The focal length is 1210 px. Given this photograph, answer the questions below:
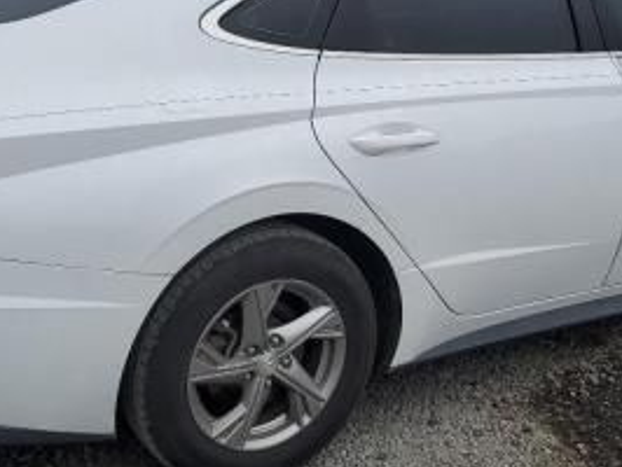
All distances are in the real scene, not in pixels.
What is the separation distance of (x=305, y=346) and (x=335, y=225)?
337mm

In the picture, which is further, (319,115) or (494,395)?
(494,395)

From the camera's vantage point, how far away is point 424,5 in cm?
338

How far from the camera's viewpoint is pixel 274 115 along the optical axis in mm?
2991

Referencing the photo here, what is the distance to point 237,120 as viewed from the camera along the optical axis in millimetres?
2935

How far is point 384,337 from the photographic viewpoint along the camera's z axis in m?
3.38

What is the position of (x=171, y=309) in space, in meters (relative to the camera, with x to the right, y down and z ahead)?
(-0.33, 0.18, 2.89)

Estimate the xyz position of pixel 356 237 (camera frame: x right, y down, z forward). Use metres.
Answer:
(0.12, 0.01, 3.19)

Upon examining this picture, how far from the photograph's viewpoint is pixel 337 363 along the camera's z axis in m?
3.23

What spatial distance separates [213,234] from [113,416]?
499mm

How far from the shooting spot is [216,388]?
10.4 feet

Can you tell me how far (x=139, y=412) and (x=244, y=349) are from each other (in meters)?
0.30

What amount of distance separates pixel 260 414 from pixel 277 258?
0.47 m

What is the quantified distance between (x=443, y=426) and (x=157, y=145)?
1319 millimetres

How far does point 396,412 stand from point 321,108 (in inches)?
42.4

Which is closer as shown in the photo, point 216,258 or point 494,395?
point 216,258

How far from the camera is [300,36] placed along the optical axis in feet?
10.3

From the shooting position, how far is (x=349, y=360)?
3.23 metres

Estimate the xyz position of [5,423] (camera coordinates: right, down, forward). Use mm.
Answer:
(-695, 433, 2830)

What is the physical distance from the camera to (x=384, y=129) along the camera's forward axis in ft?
10.3
